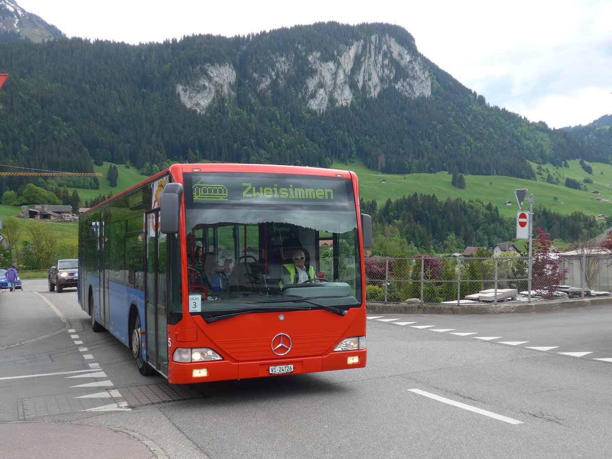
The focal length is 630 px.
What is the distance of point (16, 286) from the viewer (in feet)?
129

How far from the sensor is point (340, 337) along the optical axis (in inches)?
292

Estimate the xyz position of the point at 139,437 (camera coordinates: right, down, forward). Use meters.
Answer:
(-1.49, 1.87, 5.61)

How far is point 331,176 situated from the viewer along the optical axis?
7750 mm

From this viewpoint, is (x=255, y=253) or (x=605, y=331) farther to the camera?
(x=605, y=331)

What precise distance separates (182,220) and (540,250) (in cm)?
1644

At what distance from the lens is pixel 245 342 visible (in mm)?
6887

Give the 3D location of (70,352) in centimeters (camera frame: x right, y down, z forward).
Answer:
(-427, 223, 1136)

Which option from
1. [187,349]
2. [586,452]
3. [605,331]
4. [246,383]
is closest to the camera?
[586,452]

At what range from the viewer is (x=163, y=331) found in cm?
723

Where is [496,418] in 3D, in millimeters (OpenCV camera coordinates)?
(1872, 1857, 6152)

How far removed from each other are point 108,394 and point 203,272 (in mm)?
2124

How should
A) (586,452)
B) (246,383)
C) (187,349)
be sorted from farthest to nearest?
1. (246,383)
2. (187,349)
3. (586,452)

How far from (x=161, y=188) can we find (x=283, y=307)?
2.07m

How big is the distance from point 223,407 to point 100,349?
18.5 feet

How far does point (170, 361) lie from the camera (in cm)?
684

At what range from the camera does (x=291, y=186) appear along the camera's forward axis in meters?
7.45

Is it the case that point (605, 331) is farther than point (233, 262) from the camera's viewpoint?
Yes

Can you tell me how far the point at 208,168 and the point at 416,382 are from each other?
3782 mm

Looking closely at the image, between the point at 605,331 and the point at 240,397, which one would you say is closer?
the point at 240,397

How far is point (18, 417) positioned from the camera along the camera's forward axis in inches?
258

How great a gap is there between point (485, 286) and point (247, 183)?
14.5 m

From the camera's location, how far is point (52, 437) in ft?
18.6
